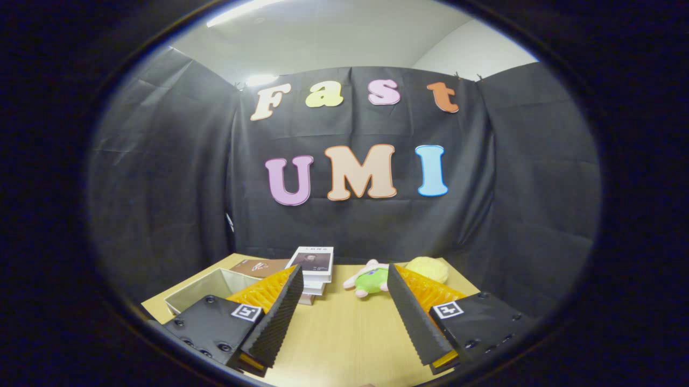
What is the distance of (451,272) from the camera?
1.955 feet

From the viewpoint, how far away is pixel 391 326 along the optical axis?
36.0cm

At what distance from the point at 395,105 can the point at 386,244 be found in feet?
3.083

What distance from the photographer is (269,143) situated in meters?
0.971

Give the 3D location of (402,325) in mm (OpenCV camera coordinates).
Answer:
(152, 404, 354)

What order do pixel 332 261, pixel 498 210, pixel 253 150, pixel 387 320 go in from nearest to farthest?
pixel 387 320 → pixel 332 261 → pixel 498 210 → pixel 253 150

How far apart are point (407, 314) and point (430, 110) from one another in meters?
1.136

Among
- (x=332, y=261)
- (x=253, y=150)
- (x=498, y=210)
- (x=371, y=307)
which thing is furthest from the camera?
(x=253, y=150)

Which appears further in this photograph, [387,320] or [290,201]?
[290,201]

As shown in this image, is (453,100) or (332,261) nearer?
(332,261)

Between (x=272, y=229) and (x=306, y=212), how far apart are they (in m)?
0.265

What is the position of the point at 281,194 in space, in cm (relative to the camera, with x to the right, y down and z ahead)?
(-40.0, -4.2, 99.4)

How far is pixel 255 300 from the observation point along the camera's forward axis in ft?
0.256

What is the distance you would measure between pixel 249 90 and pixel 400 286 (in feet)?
5.218

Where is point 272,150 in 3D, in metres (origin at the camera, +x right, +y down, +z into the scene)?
(-0.466, -0.349, 0.973)

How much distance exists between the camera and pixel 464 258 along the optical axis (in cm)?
86.7

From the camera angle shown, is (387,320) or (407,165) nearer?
(387,320)

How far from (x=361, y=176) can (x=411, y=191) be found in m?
0.286

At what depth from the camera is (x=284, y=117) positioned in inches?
37.36

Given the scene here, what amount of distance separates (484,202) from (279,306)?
1128 mm

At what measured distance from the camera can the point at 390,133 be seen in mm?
898

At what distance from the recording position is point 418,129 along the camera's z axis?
87.6 cm

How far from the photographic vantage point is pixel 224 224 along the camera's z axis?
91.9 centimetres
